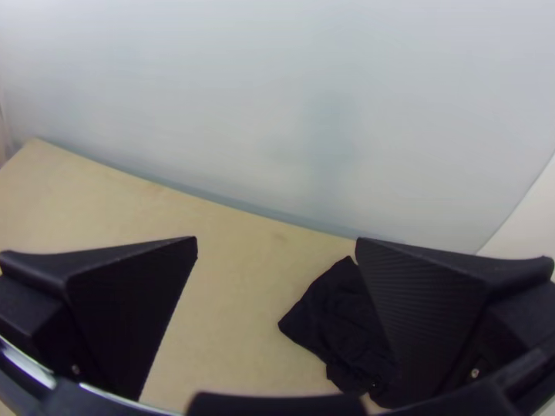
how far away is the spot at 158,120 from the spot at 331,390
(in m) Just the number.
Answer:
0.607
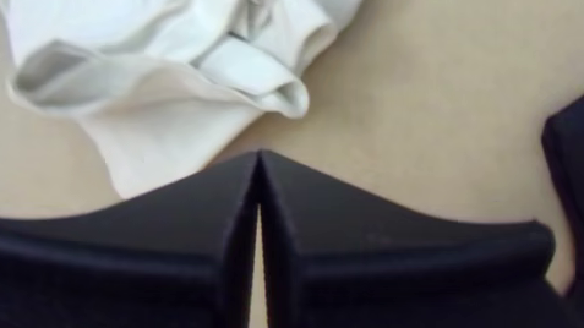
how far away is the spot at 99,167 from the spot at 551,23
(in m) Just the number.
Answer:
0.285
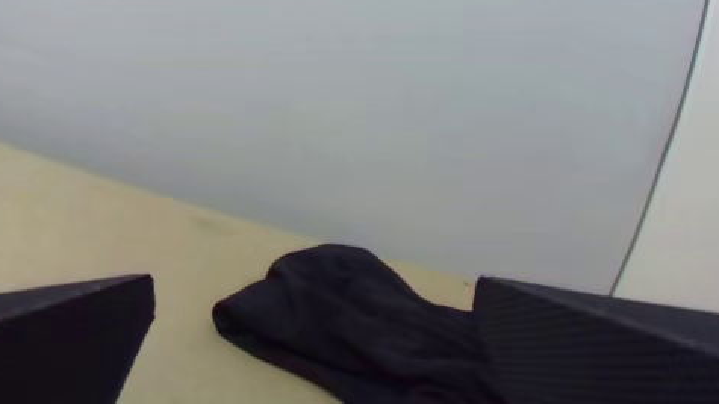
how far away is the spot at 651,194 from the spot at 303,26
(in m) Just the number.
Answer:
0.566
